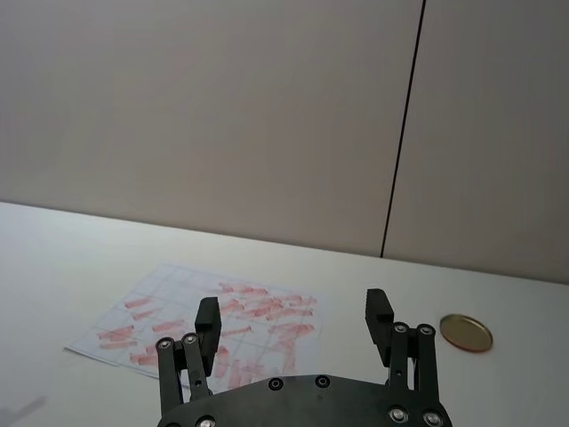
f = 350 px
Q1. How far does the spot at (x=73, y=358) lie from the point of view of this shot? Use centimeters.
A1. 42.2 cm

Q2. I want to know how far the spot at (x=388, y=95) is from the camera. Use centimeters.
A2. 50.9 cm

Q3. What depth does the camera see the spot at (x=530, y=349) at? Use centimeters.
A3. 45.3 cm

